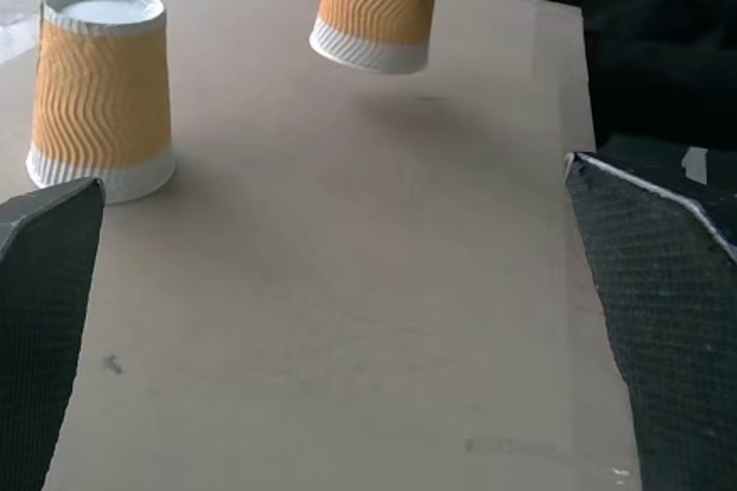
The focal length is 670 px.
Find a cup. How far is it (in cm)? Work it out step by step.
Location: (100, 125)
Edge pixels: (35, 86), (168, 98)
Apparent span = sqrt((168 - 35)^2 + (98 - 86)^2) = 134 px
Actual span: about 5.8 cm
Depth = focal length * actual span / apparent span = 670 * 5.8 / 134 = 29.0 cm
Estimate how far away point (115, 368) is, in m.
0.226
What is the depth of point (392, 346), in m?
0.254
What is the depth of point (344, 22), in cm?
41.0
